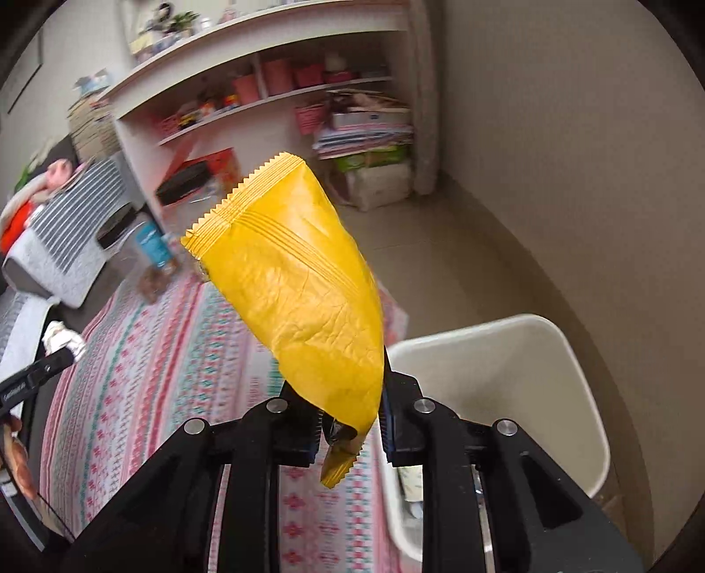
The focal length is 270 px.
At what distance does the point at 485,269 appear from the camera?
0.678 m

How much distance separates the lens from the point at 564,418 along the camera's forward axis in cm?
21.0

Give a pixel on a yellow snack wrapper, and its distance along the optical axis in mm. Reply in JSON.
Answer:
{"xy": [304, 300], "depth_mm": 61}

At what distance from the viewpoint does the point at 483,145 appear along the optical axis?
0.640 m

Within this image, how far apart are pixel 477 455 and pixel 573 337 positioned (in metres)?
0.584

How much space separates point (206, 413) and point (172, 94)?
1.249m

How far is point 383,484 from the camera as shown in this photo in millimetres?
183

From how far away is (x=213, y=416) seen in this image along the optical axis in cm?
23.9

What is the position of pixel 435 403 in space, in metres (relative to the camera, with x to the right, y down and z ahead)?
(0.026, 0.037, 0.078)

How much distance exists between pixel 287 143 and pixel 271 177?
1.254 metres

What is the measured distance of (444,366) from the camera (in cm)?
30.0

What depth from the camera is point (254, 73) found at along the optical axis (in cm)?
73.1

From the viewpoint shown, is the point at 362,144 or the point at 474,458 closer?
the point at 474,458

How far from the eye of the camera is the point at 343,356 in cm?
6.5

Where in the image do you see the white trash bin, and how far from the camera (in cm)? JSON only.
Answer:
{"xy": [520, 388], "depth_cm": 30.4}

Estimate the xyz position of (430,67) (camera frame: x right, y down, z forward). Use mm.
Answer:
(228, -654, 585)

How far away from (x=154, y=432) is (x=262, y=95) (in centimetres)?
106.7

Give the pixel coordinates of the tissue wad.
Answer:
[62,340]

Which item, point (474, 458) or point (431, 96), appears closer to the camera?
point (474, 458)

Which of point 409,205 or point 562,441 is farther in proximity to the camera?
point 409,205
